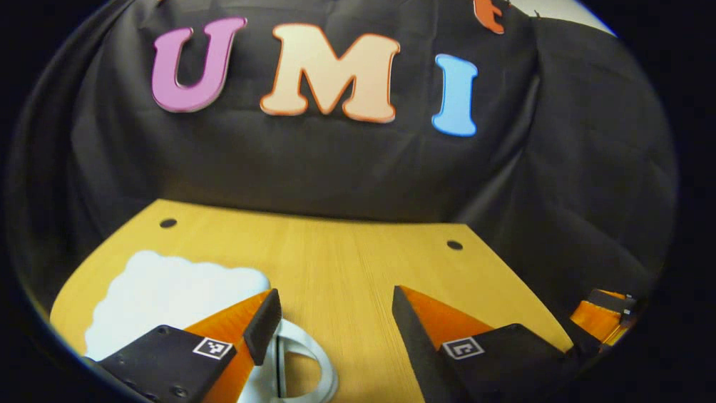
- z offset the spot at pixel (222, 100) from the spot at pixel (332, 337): 0.139 m
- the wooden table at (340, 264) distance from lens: 0.474 m
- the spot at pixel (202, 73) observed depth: 0.378 m
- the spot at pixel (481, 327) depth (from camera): 0.084 m
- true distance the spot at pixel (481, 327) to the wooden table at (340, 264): 0.411 m
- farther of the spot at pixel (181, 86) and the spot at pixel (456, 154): the spot at pixel (456, 154)
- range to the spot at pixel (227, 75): 0.405 m
